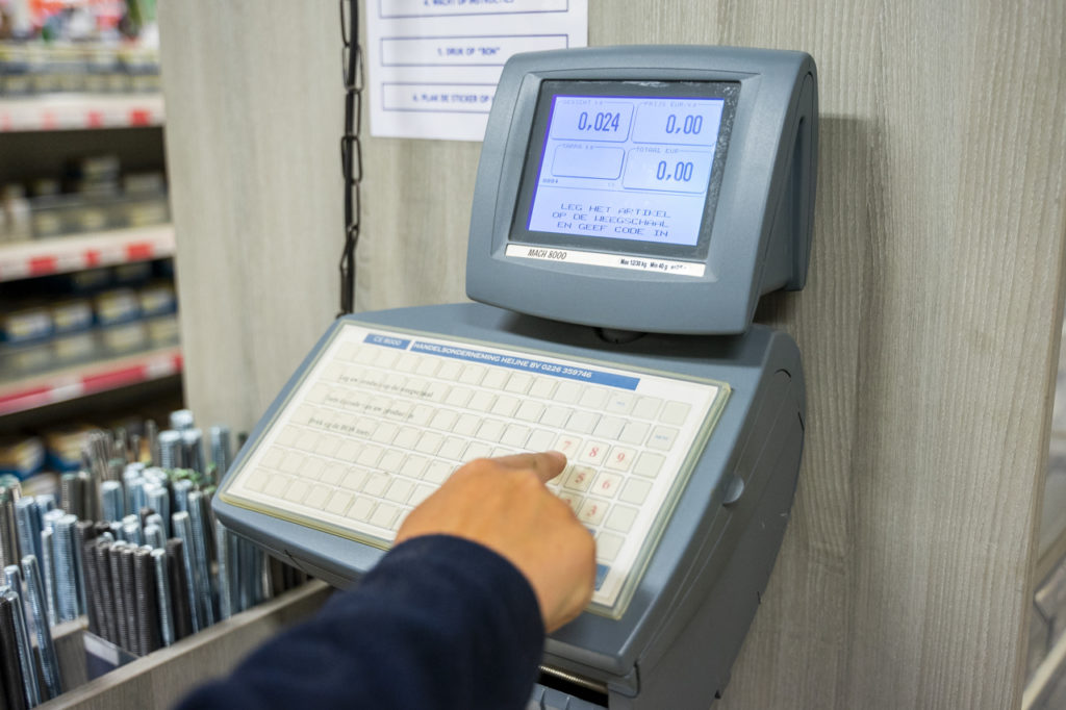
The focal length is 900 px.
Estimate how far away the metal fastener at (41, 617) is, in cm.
88.7
